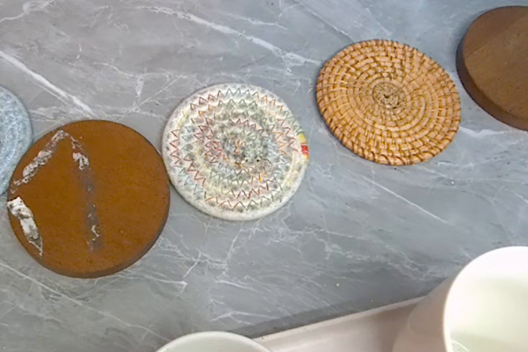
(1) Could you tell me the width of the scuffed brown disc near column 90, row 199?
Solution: 0.109 m, roughly.
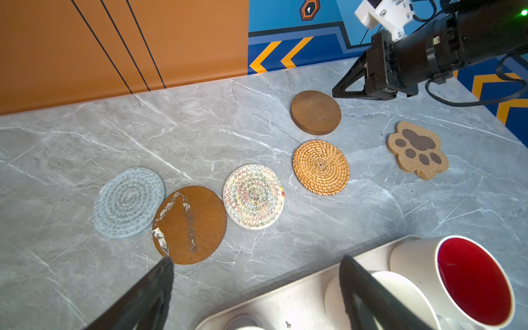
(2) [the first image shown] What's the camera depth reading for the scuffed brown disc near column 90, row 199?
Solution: About 0.342 m.
